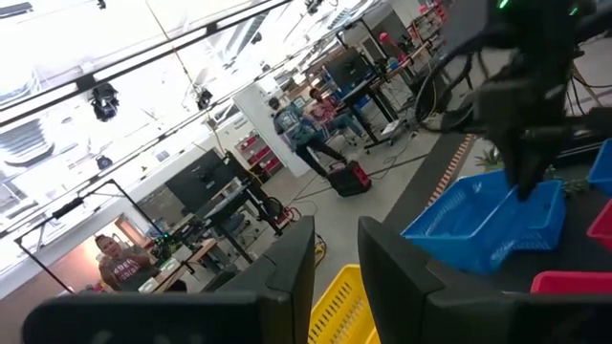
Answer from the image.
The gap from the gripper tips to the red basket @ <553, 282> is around 36.6 cm.
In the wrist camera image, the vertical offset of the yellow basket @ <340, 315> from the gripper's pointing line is 24.0 cm down.
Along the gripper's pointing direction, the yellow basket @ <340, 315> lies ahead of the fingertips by 20.4 cm.
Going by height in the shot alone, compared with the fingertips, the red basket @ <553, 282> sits lower.
